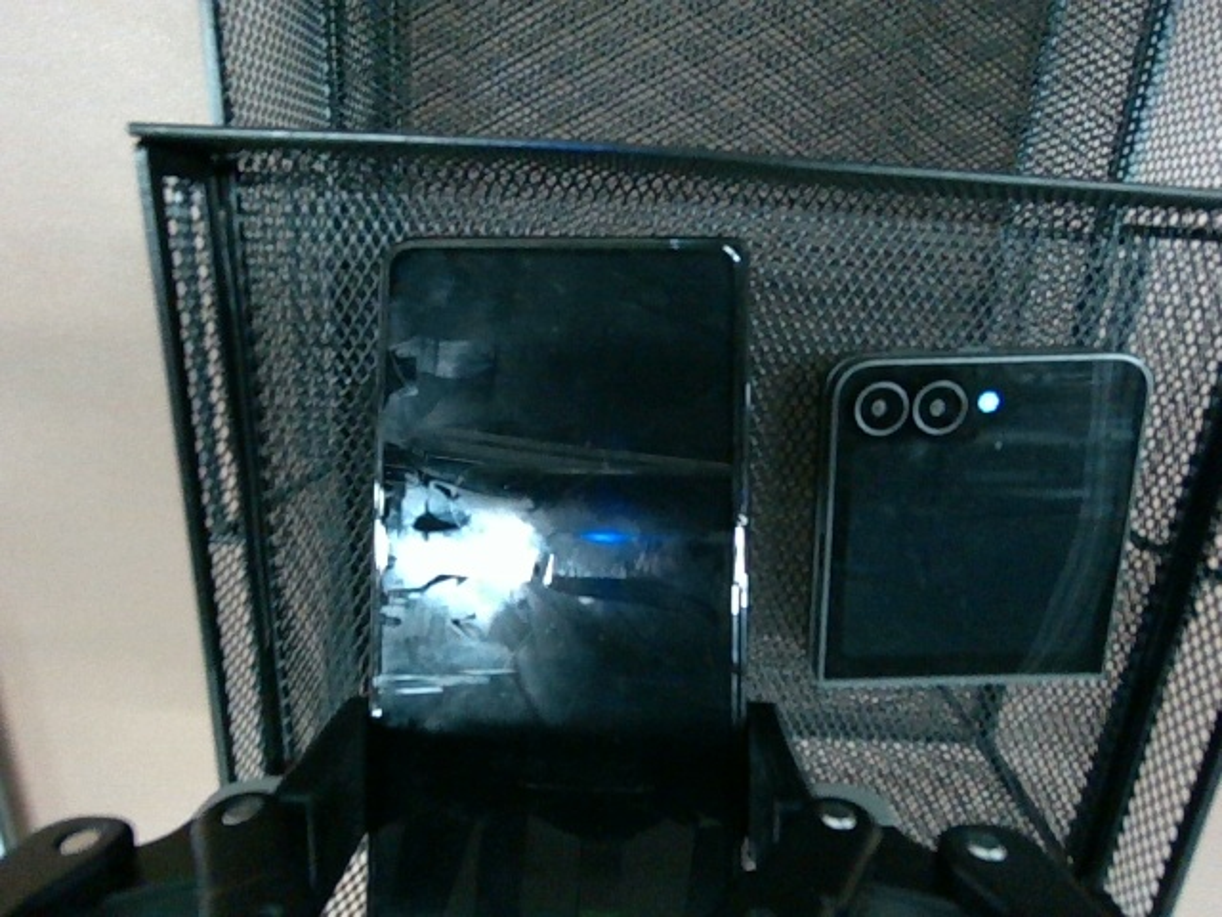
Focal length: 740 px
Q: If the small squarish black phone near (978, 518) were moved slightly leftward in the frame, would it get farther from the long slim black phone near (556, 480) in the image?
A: no
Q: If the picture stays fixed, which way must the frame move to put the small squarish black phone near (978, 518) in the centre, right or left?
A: right
